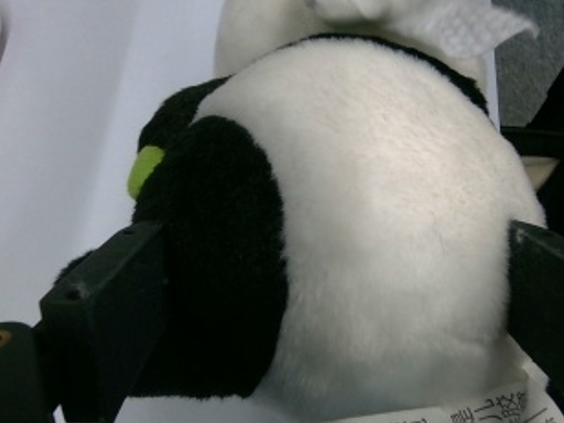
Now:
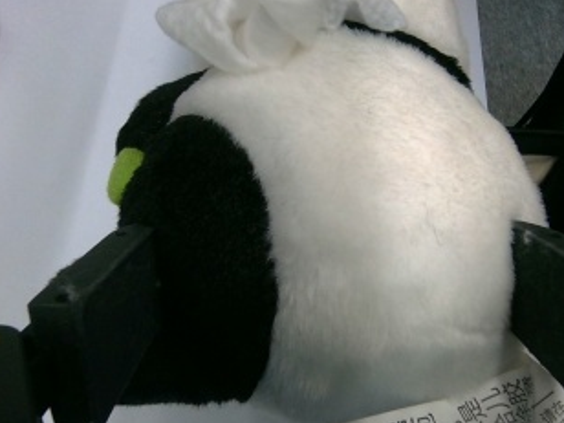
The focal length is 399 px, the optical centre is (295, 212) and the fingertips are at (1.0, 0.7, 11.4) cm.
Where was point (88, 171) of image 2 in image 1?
[103, 167]
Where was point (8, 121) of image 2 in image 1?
[20, 118]
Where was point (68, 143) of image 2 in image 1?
[82, 139]
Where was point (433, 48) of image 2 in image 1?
[451, 69]
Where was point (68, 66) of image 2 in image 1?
[82, 61]
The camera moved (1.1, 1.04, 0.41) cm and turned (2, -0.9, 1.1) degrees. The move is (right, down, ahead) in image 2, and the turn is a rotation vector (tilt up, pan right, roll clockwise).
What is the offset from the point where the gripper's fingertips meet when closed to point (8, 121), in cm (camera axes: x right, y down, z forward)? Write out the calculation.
Match in image 1: (20, 118)
Lens distortion: small
Without the rotation = (20, 118) rotated by (-2, 0.9, -1.1) degrees = (30, 139)
Shift in x = 30 - 8 = 22 px
Pixels from centre = 30 - 295 = -265 px
Depth = (focal length * move right - pixels from centre * move ahead) / shift = (399 * 1.1 - (-265) * 0.41) / 22 = (438.9 - (-108.65)) / 22 = 547.55 / 22 = 24.9 cm
Right of the camera ~ -18.1 cm
Down from the camera ~ -5.7 cm
Offset = (right, down, depth) - fingertips = (-18.1, -5.7, 24.9) - (1.0, 0.7, 11.4) = (-19.1, -6.4, 13.5) cm
Would closing now pinch that exact spot? no
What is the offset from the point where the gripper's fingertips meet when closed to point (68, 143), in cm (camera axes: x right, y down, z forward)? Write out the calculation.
Match in image 1: (82, 139)
Lens distortion: small
Without the rotation = (82, 139) rotated by (-2, 0.9, -1.1) degrees = (90, 158)
Shift in x = 90 - 68 = 22 px
Pixels from centre = 90 - 295 = -205 px
Depth = (focal length * move right - pixels from centre * move ahead) / shift = (399 * 1.1 - (-205) * 0.41) / 22 = (438.9 - (-84.05)) / 22 = 522.95 / 22 = 23.8 cm
Right of the camera = (x - centre x) * depth / focal length = (68 - 295) * 23.8 / 399 = -13.5 cm
Down from the camera = (y - centre y) * depth / focal length = (143 - 212) * 23.8 / 399 = -4.1 cm
Offset = (right, down, depth) - fingertips = (-13.5, -4.1, 23.8) - (1.0, 0.7, 11.4) = (-14.5, -4.8, 12.4) cm
Would closing now pinch that exact spot? no
